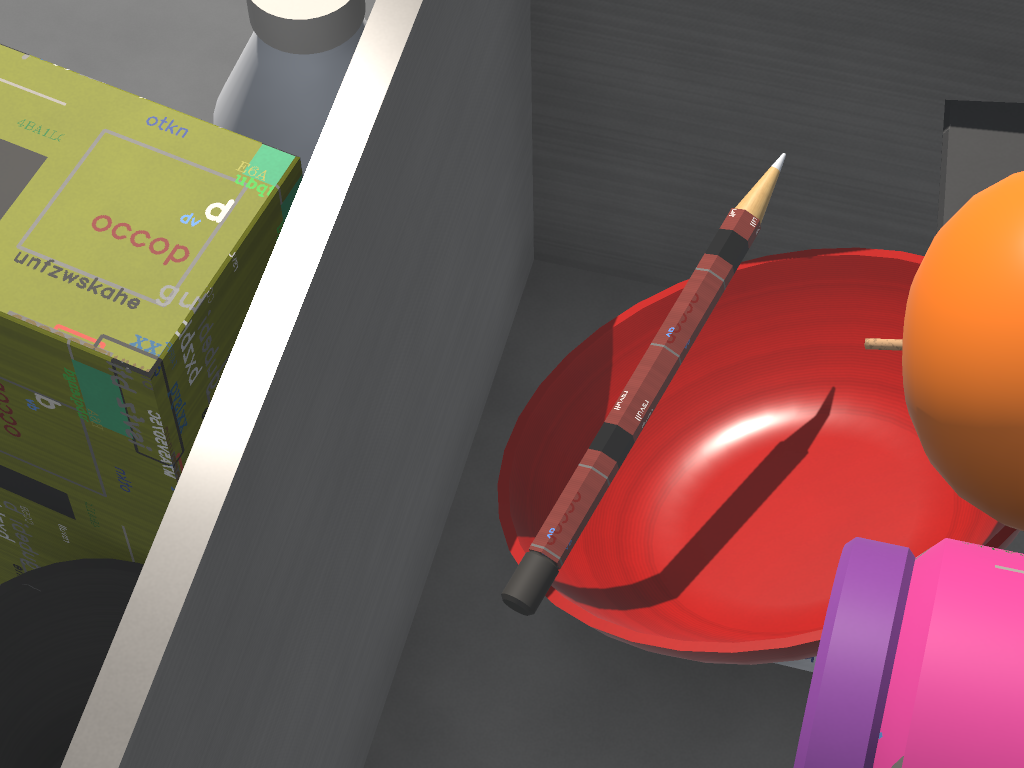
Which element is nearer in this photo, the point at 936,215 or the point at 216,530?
the point at 216,530

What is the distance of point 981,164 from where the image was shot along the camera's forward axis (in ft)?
1.98

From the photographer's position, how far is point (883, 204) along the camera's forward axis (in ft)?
2.31

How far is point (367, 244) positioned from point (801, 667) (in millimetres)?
197

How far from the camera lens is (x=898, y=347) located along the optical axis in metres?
0.54

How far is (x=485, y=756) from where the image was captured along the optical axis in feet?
2.22

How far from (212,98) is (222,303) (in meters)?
0.70

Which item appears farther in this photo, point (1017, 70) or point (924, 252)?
point (924, 252)

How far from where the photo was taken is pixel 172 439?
0.57m

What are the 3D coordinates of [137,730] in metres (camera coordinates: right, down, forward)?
(-0.070, 0.065, 0.448)

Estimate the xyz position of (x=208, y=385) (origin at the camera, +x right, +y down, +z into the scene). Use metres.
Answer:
(-0.074, 0.000, 0.580)

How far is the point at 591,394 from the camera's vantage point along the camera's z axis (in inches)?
25.05

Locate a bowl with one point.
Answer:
[740,462]

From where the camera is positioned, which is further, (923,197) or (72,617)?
(923,197)

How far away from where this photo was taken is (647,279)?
30.15 inches

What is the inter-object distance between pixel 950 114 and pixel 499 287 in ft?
0.54

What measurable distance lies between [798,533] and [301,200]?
16.8 cm

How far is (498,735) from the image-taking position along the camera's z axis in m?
0.68
